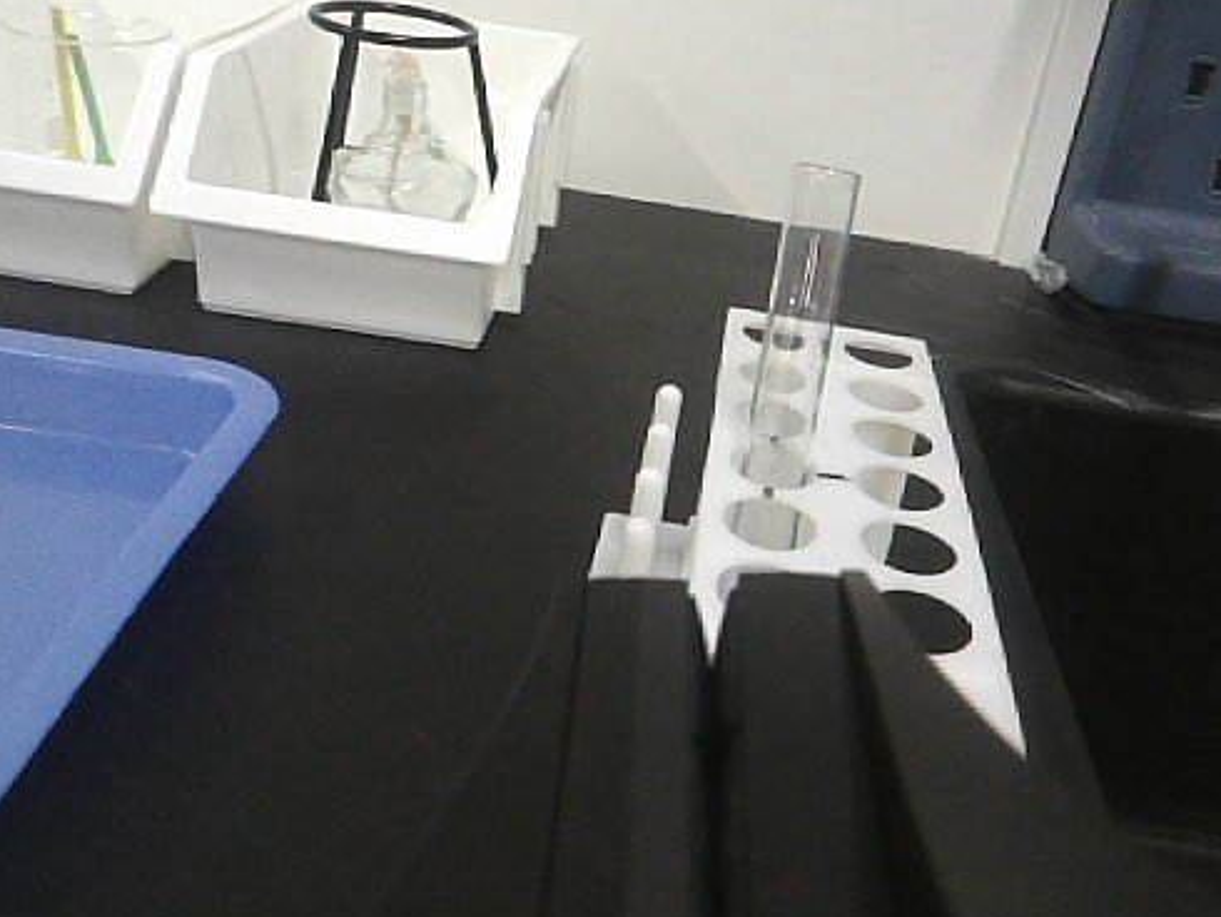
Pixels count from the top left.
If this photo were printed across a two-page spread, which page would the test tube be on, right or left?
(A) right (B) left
A
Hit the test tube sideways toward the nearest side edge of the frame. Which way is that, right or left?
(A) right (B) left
A
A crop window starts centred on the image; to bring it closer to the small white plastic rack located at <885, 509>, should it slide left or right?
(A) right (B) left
A
